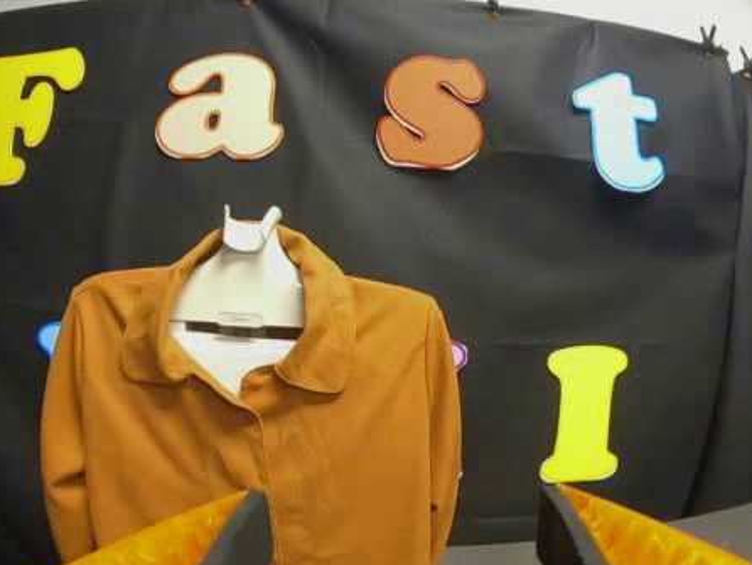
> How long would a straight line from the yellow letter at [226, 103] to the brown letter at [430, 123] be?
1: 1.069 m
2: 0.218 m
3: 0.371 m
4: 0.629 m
3
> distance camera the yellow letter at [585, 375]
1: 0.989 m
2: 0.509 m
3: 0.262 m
1
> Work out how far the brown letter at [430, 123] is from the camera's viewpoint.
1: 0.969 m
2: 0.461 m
1
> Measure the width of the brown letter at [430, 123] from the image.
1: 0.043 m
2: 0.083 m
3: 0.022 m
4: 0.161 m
4
